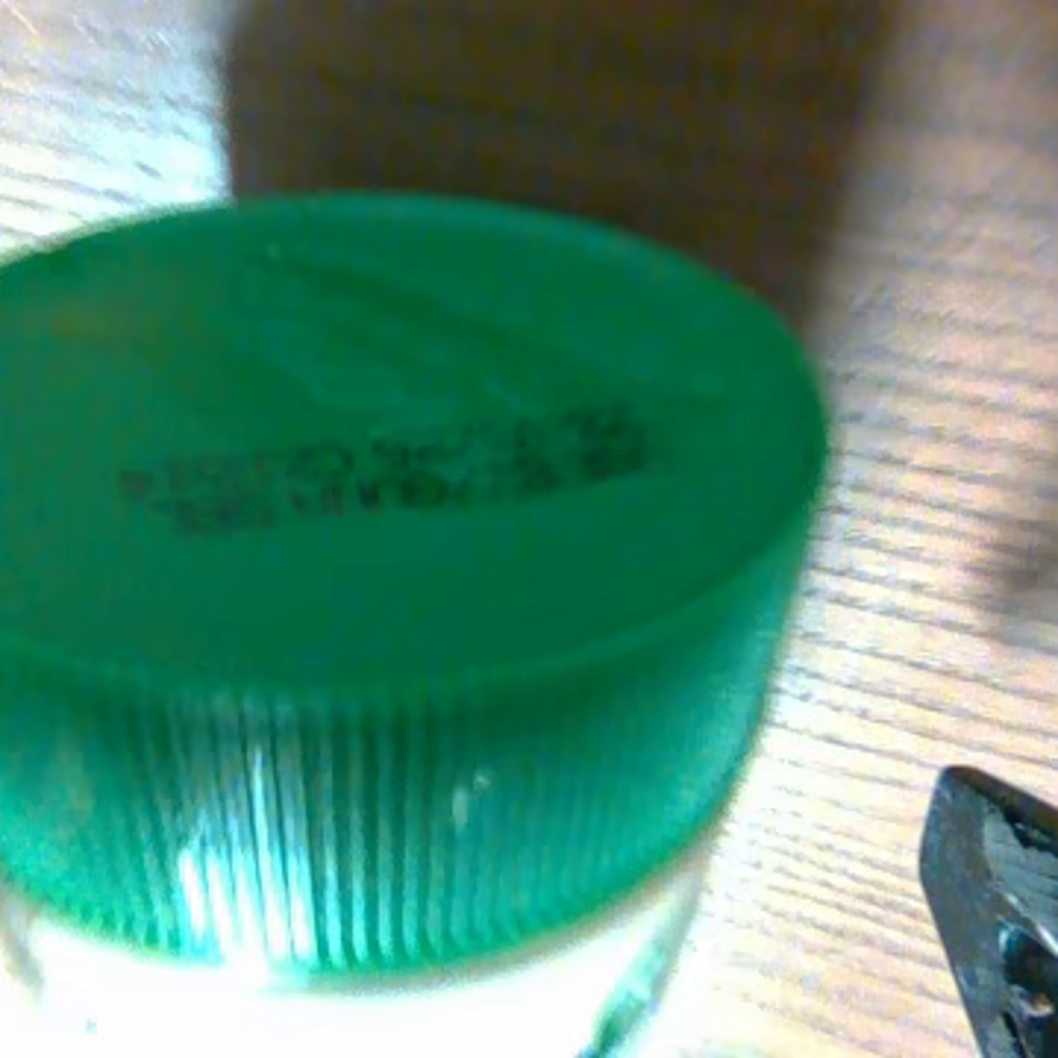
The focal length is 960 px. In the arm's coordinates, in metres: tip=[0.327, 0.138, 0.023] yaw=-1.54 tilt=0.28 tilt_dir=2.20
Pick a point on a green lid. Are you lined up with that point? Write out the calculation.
Green lid: pixel (330, 471)
Going straight down, the gripper lands at: (482, 638)
Gap right in the picture ≈ -0.004 m
Gap up in the picture ≈ 0.049 m
Picture right, in the arm's axes = (cos(yaw), sin(yaw)) = (cos(-1.54), sin(-1.54)) = (0.031, -1.000)
Picture up, in the arm's axes = (-sin(yaw), cos(yaw)) = (1.000, 0.031)
Move = gap right · picture right + gap up · picture up = -0.004 · (0.031, -1.000) + 0.049 · (1.000, 0.031) = (0.049, 0.006) m
Target = tip + move = (0.327, 0.138) + (0.049, 0.006) = (0.376, 0.144) m
Distance to move = √(0.049² + 0.006²) = 0.049 m
Lined up (within 0.02 m)? 0.049 ≥ 0.02, so no
